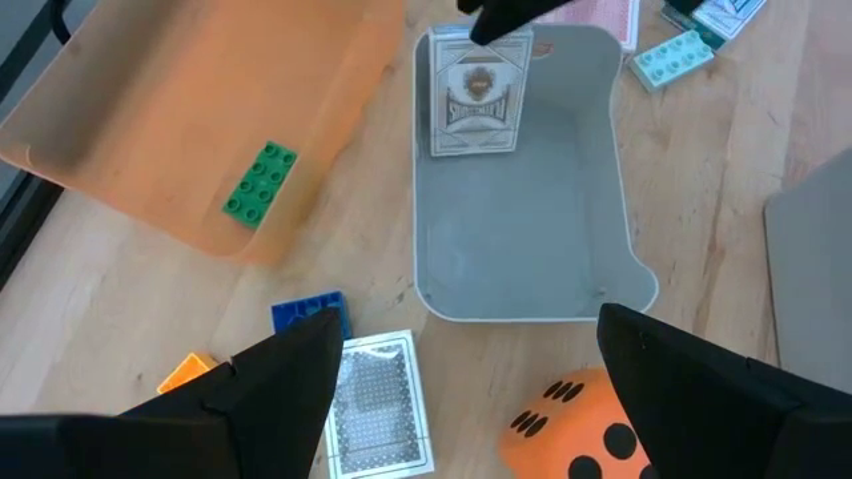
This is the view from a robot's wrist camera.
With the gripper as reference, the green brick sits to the left.
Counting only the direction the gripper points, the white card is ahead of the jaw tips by 22 centimetres.
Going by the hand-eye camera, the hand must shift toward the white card up.
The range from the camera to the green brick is 32 centimetres.
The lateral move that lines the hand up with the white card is 2 centimetres to the right.
